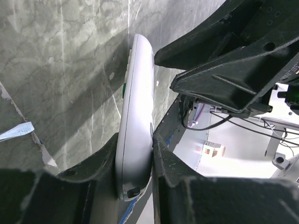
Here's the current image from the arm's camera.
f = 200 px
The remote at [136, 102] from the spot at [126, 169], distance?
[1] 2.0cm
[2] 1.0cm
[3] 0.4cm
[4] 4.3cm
[4] 4.3cm
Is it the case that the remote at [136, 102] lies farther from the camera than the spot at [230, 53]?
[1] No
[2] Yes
[1] No
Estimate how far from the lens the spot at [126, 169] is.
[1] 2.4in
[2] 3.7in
[2] 3.7in
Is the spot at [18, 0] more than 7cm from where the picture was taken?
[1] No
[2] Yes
[2] Yes
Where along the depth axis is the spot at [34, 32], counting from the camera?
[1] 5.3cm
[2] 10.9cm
[2] 10.9cm
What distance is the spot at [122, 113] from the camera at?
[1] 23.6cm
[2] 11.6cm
[2] 11.6cm
